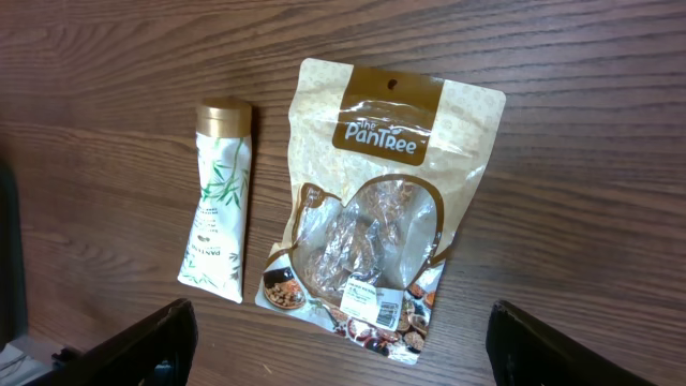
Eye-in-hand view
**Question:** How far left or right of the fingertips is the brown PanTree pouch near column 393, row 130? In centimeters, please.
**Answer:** 4 right

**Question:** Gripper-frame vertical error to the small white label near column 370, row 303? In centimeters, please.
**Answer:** 13 down

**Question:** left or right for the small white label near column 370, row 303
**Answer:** right

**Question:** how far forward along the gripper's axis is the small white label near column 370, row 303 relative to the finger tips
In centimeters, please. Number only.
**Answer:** 15

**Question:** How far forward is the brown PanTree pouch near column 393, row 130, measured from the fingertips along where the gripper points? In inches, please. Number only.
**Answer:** 7

